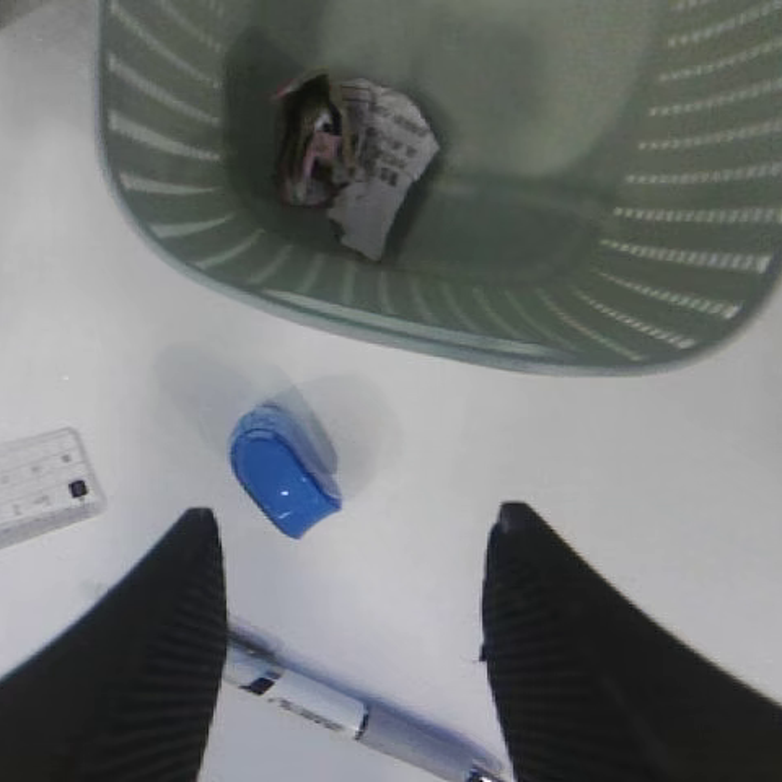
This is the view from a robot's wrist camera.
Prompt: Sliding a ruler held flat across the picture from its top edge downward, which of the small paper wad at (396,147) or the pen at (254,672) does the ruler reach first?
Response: The small paper wad.

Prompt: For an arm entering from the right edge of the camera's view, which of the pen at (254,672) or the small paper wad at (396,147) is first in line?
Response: The small paper wad.

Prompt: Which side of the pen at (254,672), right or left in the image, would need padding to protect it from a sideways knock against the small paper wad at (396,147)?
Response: Right.

